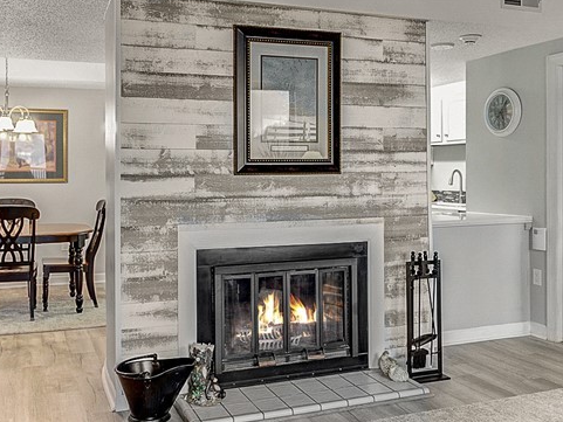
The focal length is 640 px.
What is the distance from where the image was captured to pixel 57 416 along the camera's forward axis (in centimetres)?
342

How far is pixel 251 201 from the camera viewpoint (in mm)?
3808

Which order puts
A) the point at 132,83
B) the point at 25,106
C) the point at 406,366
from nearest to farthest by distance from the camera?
the point at 132,83, the point at 406,366, the point at 25,106

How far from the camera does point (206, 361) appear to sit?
11.7 ft

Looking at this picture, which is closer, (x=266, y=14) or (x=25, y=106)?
(x=266, y=14)

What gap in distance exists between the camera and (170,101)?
3.56 m

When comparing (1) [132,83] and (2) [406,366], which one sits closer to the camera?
(1) [132,83]

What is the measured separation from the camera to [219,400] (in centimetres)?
354

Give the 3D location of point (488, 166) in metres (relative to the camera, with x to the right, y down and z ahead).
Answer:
(1.81, -0.40, 5.62)

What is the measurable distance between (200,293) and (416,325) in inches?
59.0

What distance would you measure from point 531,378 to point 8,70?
5853 mm

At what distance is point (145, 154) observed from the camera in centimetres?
352

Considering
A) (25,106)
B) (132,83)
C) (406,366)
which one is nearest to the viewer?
(132,83)

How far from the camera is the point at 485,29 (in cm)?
447

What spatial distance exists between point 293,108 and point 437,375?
190 cm

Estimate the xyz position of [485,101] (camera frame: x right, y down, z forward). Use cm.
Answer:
(181, -99, 568)

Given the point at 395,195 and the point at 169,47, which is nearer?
the point at 169,47

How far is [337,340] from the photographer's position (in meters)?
4.05

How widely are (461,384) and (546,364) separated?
0.80m

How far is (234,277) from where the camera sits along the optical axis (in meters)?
3.75

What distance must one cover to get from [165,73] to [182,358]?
1609 mm

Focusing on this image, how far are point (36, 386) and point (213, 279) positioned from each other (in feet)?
4.30

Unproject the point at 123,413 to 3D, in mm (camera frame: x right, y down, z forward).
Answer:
(-862, 1095, 3478)
